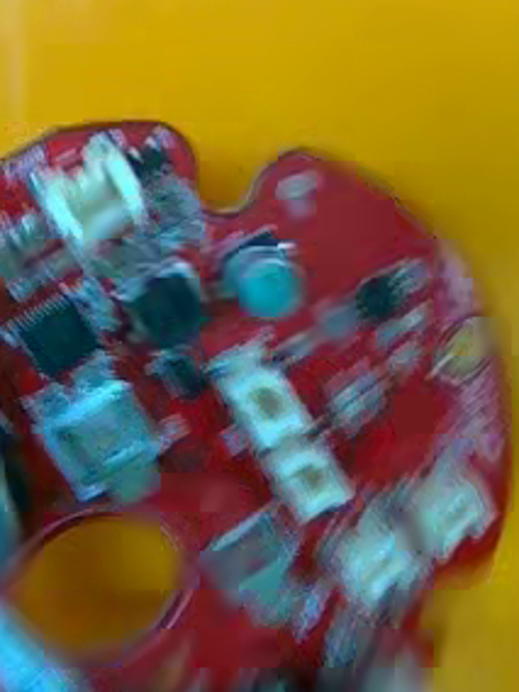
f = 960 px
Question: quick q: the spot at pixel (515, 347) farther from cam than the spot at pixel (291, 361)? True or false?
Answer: True.

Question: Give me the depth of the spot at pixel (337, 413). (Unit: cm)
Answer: It's about 10.5 cm away.

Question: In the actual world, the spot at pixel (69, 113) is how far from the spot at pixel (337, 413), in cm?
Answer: roughly 4.6 cm

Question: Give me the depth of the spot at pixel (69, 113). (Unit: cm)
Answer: About 11.2 cm from the camera.

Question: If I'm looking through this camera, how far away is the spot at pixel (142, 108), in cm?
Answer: Looks like 11.2 cm.

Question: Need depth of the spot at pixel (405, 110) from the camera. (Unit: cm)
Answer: Depth: 11.5 cm.

